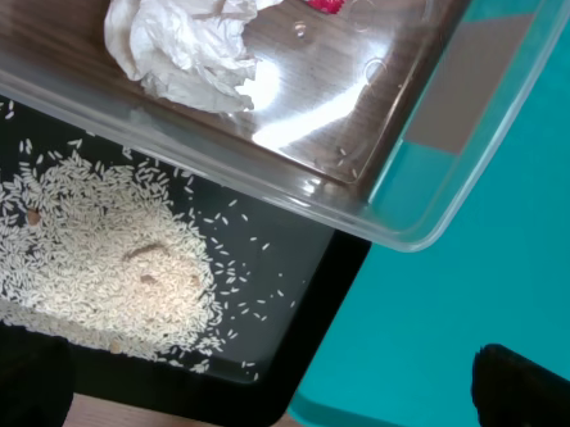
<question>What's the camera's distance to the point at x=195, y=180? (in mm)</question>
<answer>about 284 mm</answer>
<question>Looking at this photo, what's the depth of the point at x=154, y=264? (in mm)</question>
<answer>about 294 mm</answer>
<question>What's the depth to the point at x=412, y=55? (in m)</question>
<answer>about 0.291 m</answer>
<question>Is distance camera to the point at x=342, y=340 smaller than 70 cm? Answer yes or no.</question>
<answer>yes</answer>
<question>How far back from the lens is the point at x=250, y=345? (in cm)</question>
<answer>about 33.1 cm</answer>
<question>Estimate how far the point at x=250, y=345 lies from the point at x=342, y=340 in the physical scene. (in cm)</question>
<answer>about 7.6 cm</answer>
